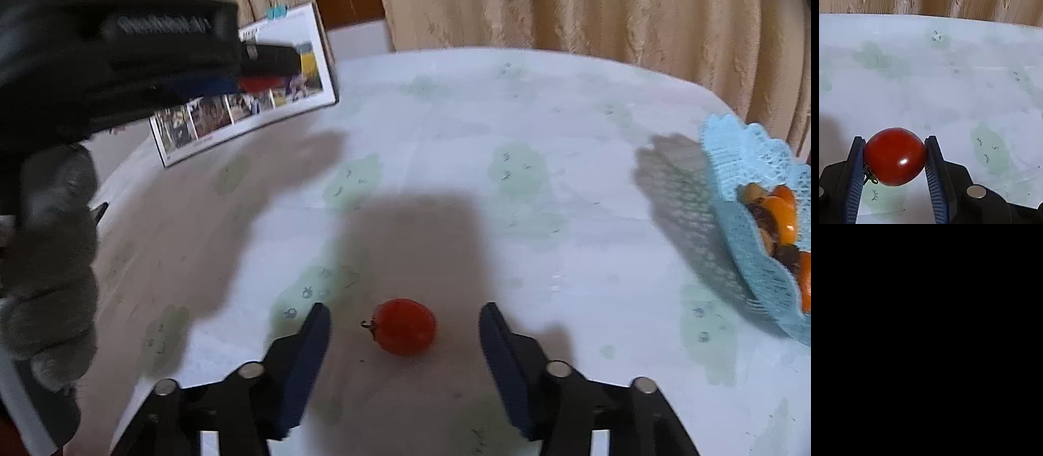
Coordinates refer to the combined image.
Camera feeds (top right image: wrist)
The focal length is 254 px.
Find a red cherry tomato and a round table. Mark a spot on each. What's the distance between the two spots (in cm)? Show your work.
Red cherry tomato: at (894, 156), depth ≈ 10.8 cm
Round table: at (939, 71), depth ≈ 35.2 cm
Difference across the image ≈ 7.7 cm
Depth difference = 35.2 − 10.8 = 24.4 cm
Distance = √(difference across the image² + depth difference²) = √(7.7² + 24.4²) = 25.6 cm
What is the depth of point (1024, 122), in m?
0.297
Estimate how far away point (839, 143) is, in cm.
24.5
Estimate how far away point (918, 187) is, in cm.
22.0
